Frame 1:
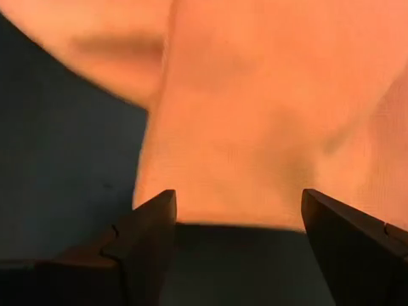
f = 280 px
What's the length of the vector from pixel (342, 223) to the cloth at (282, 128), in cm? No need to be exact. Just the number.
9
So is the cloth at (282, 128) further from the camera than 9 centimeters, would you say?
Yes
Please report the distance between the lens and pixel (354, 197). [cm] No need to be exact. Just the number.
16
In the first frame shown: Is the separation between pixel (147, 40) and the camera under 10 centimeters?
No
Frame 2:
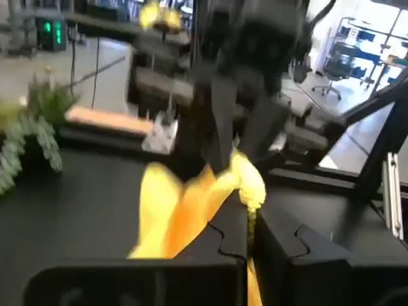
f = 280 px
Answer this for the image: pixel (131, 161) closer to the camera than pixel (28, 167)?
No
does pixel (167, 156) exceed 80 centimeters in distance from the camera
No
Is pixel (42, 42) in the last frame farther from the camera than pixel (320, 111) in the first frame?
Yes
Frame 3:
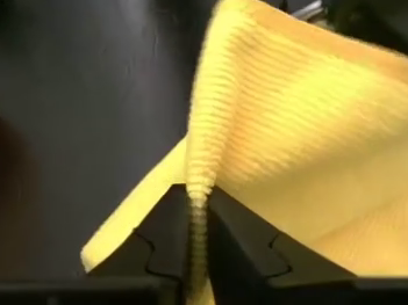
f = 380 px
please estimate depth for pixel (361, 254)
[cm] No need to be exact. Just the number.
16
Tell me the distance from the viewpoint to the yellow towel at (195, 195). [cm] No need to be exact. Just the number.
10
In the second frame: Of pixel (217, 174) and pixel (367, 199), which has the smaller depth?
pixel (217, 174)
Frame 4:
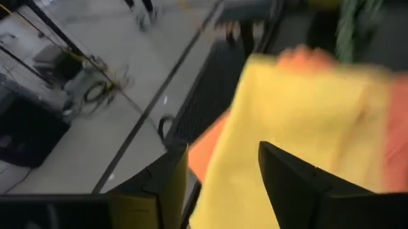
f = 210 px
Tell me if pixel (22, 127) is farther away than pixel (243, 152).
Yes
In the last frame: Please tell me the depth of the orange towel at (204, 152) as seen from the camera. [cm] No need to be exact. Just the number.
23
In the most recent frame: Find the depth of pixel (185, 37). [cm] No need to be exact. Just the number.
226
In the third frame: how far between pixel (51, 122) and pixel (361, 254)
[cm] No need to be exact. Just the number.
19
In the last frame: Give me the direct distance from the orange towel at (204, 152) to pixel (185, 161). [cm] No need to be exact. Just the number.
13
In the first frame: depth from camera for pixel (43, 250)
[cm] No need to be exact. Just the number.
15
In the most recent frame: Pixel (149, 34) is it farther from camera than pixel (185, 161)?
Yes
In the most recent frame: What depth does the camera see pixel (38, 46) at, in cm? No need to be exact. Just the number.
275
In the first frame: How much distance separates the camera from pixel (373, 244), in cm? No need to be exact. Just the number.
6
